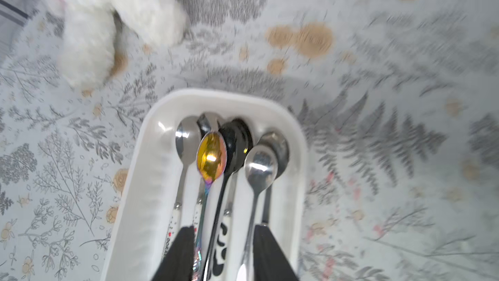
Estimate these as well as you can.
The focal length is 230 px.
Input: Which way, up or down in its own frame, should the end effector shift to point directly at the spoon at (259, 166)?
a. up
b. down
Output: b
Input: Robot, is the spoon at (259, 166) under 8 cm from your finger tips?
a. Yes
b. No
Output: b
